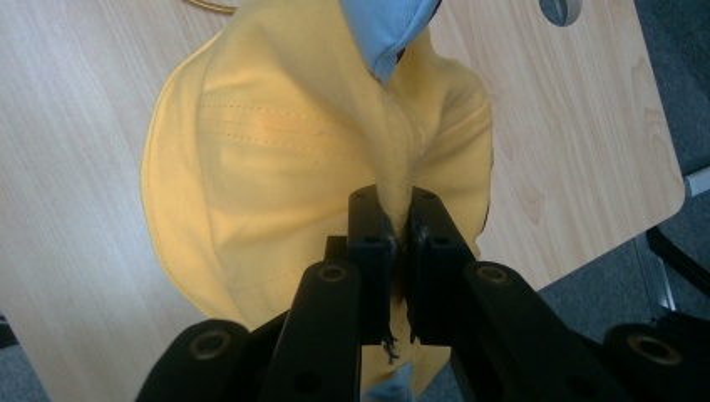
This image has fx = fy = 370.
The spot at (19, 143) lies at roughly 245 millimeters from the camera.
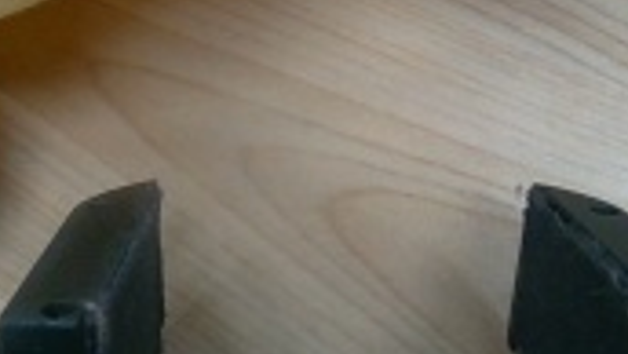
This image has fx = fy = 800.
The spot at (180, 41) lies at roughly 134 millimeters from the camera.
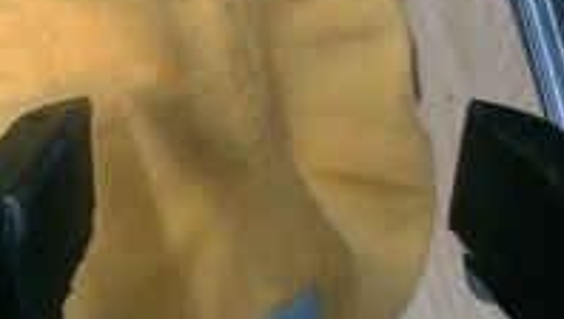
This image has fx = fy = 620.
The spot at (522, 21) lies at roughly 1327 millimeters from the camera.
